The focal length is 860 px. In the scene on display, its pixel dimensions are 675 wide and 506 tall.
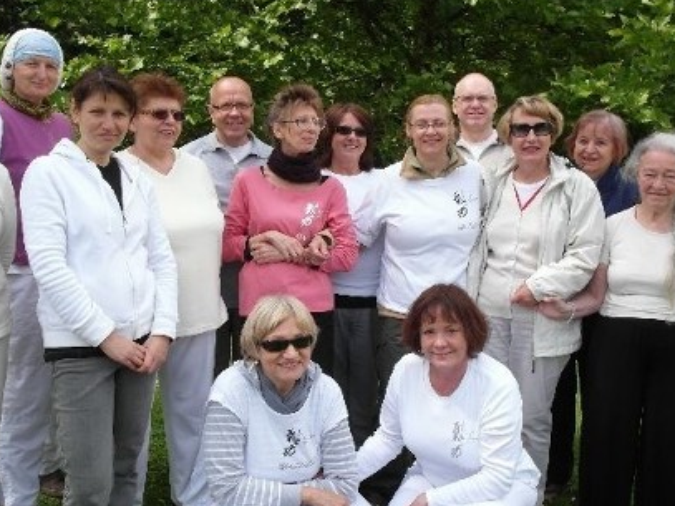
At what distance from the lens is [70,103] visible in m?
3.61

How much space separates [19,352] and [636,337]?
3.07m

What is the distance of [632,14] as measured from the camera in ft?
27.8

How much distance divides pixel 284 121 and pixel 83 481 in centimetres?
197

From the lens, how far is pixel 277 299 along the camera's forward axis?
369 cm

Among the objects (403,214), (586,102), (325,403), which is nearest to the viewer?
(325,403)

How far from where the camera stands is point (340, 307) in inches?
190

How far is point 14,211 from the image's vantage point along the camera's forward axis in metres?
3.62

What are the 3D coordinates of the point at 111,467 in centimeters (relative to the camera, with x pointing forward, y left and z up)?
(357, 94, -89)

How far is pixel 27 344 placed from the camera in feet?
14.0

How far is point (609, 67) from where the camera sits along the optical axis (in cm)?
777

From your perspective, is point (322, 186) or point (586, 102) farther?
point (586, 102)

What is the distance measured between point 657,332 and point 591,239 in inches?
21.7

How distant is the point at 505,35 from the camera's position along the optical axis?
30.8 feet

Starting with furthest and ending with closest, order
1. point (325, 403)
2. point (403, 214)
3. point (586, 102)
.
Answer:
point (586, 102) → point (403, 214) → point (325, 403)

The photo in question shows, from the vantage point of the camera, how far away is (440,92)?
8192 millimetres

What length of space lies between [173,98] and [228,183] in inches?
35.2

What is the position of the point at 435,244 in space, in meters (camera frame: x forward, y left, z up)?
(4.52, -0.52, 0.04)

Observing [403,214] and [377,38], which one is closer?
[403,214]

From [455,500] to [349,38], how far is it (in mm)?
6130

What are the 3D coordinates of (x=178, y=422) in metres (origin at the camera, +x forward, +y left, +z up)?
(4.36, 0.81, -0.86)

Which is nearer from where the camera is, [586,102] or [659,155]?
[659,155]

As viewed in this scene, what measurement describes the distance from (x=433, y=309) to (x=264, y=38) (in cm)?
511
